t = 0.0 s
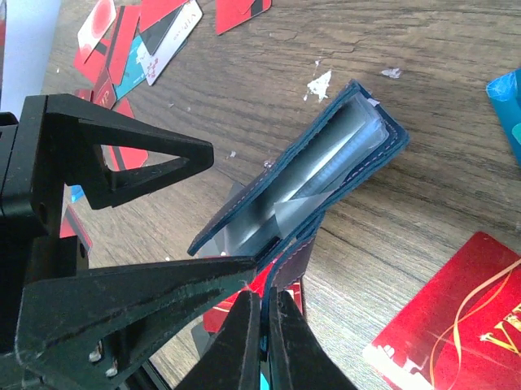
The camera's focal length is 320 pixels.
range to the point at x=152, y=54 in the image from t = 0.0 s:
30.7 cm.
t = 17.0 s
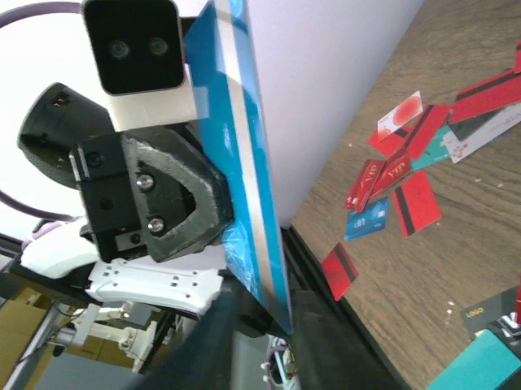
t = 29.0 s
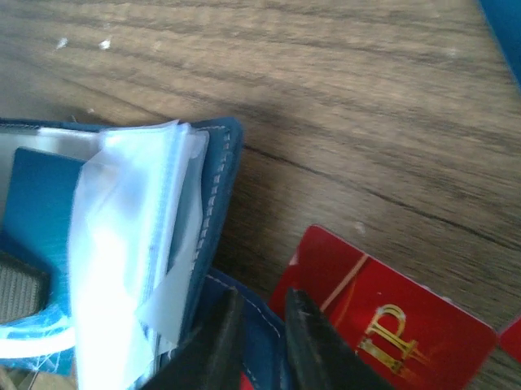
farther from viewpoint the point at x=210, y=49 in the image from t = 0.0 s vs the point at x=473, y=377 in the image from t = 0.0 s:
The point at x=210, y=49 in the image from t = 0.0 s.
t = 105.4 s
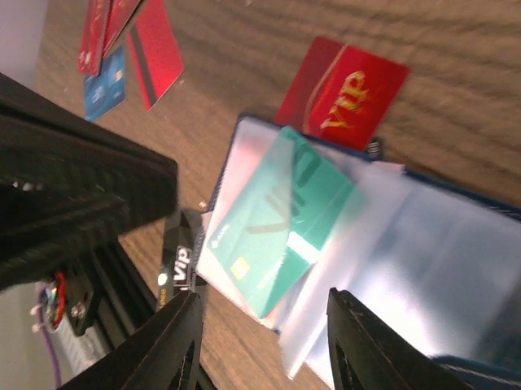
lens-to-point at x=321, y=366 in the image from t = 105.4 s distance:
14.0 cm.
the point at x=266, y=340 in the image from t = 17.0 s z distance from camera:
58.3 cm.
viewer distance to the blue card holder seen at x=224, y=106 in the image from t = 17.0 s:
8.5 cm.
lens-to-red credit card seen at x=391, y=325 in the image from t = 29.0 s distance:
8.7 cm.
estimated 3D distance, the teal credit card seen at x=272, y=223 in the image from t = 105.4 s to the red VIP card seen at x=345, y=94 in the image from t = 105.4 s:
7.1 cm.
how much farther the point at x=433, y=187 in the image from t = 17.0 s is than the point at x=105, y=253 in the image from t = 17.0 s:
22.7 cm.
